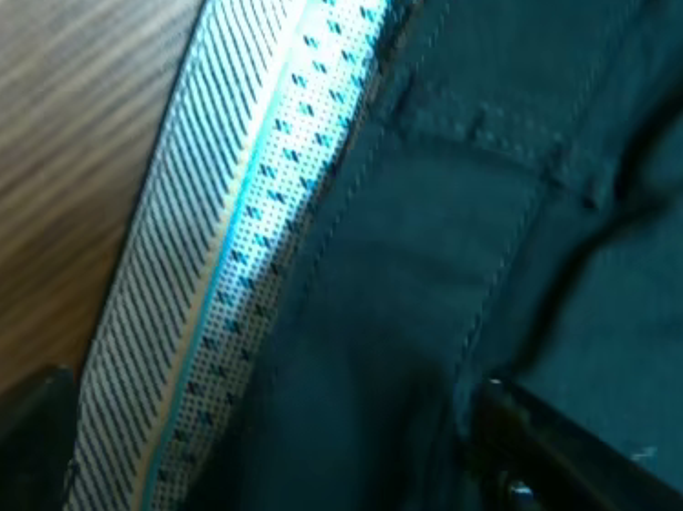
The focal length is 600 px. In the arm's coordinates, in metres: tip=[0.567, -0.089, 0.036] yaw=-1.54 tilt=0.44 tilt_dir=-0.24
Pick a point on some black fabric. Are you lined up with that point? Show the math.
Black fabric: pixel (588, 219)
Spot straight below the gripper: (257, 343)
Error right in the image ≈ 0.075 m
Error up in the image ≈ 0.026 m
Image right, in the arm's axes = (cos(yaw), sin(yaw)) = (cos(-1.54), sin(-1.54)) = (0.031, -1.000)
Image up, in the arm's axes = (-sin(yaw), cos(yaw)) = (1.000, 0.031)
Move = error right * image right + error up * image up = 0.075 * (0.031, -1.000) + 0.026 * (1.000, 0.031) = (0.028, -0.074) m
Goal = tip + move = (0.567, -0.089) + (0.028, -0.074) = (0.595, -0.163) m
Distance to move = sqrt(0.028^2 + (-0.074)^2) = 0.079 m
Lined up (within 0.02 m)? 0.079 >= 0.02, so no
